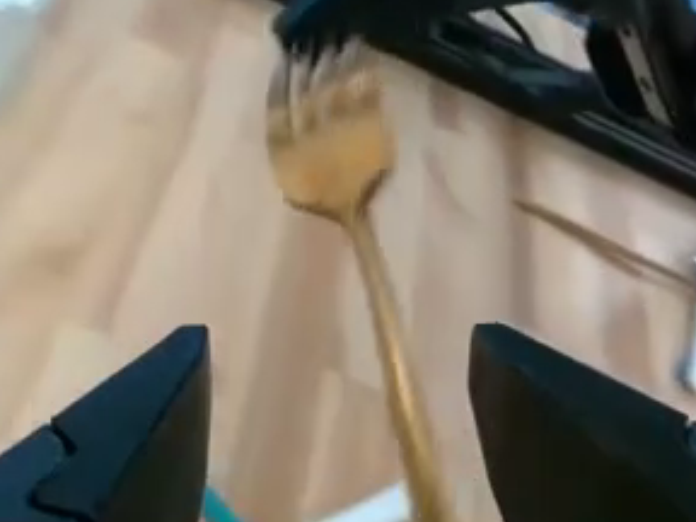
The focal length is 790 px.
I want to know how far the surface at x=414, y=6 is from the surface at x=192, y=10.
37.8 centimeters.
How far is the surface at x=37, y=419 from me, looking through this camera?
32.3 centimeters.
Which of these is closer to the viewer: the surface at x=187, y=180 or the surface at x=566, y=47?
The surface at x=187, y=180.
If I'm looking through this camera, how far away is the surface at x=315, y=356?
40.8 centimeters.
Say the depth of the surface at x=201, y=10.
53.4 centimeters.
